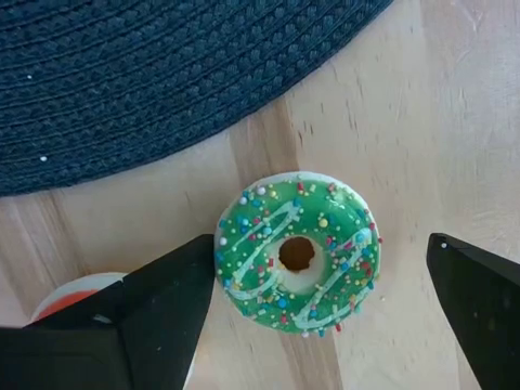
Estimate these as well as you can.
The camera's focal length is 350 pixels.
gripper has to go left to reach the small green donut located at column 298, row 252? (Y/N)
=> Y
